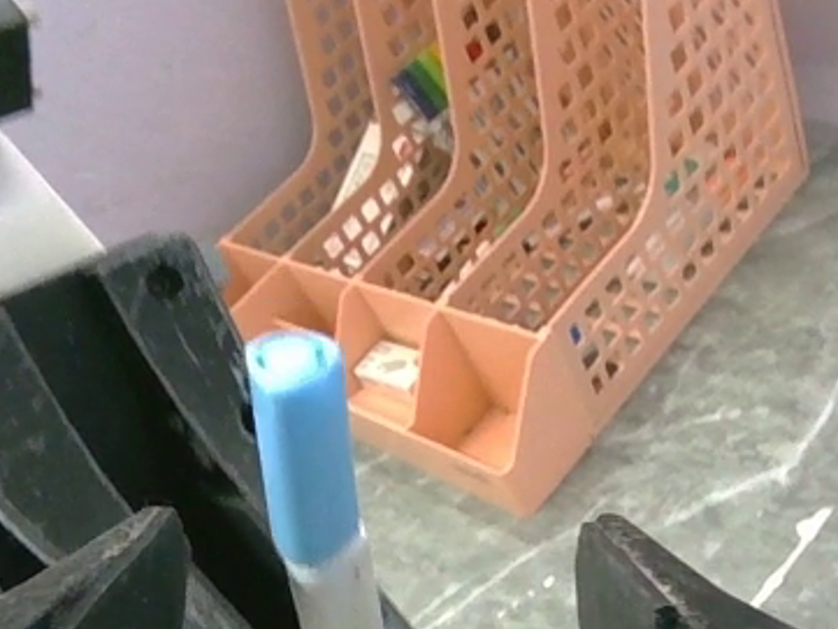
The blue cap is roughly 1.2 cm across.
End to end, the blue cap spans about 3.2 cm.
